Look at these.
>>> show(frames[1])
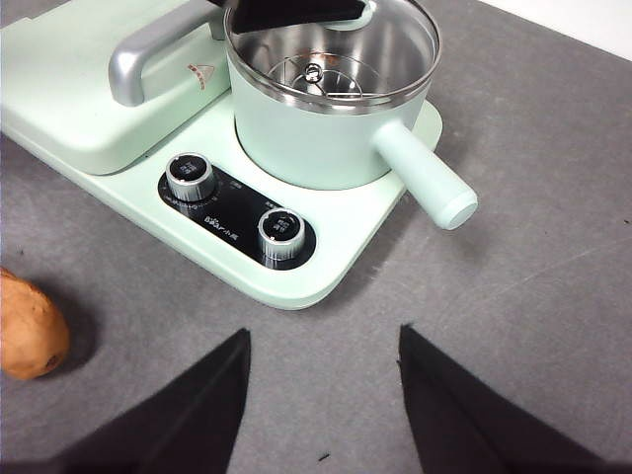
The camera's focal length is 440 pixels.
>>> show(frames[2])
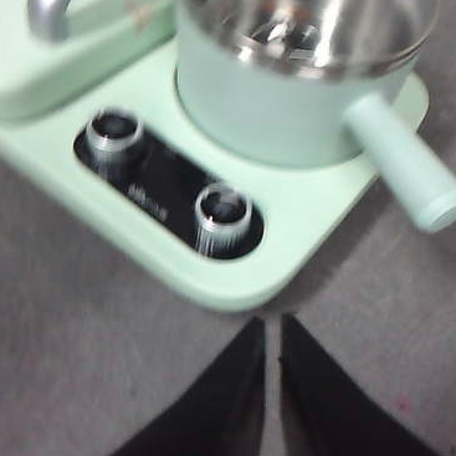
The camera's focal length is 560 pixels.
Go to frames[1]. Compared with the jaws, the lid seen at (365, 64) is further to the right in the image.
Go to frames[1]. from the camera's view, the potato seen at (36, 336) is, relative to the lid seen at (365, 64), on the left.
